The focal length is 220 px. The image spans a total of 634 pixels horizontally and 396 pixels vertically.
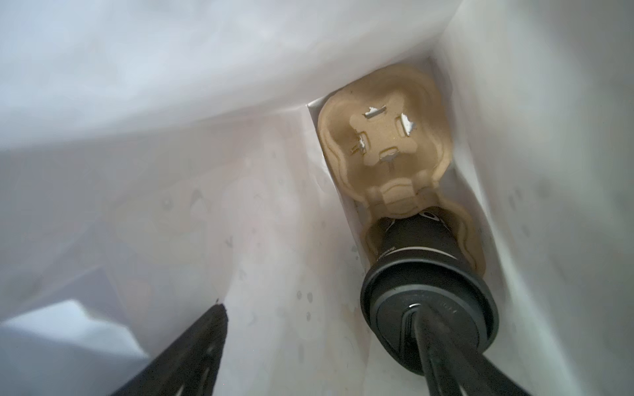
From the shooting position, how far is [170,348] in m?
0.069

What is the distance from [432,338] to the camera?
0.270 feet

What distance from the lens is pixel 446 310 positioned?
0.129m

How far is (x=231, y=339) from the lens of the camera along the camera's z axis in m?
0.106

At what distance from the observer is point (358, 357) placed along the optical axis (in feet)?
0.592

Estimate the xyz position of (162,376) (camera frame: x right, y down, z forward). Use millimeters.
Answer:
(-42, 47, 60)

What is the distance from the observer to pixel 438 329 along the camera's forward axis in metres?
0.079

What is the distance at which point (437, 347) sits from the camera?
0.258 ft

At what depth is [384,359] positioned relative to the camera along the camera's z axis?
184 millimetres

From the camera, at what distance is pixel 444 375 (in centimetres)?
8.0
